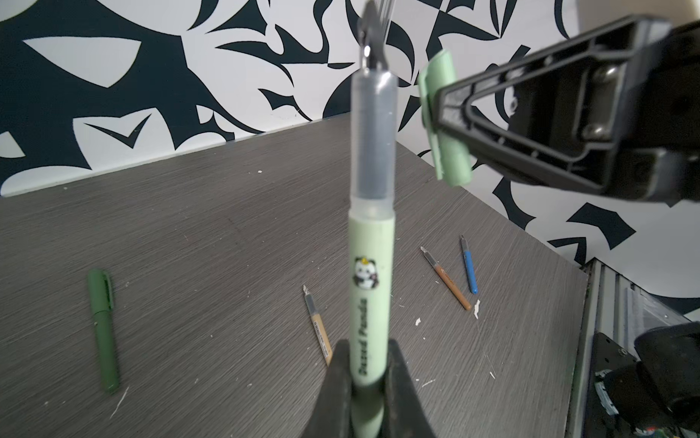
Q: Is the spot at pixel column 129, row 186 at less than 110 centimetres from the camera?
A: yes
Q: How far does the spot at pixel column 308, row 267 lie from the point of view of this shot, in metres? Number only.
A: 0.396
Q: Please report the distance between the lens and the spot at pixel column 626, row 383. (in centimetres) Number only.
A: 31.5
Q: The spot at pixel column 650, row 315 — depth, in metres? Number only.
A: 0.464
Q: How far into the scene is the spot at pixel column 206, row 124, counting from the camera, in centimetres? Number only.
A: 53.7
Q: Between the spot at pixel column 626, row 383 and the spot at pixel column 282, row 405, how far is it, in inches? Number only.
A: 17.1
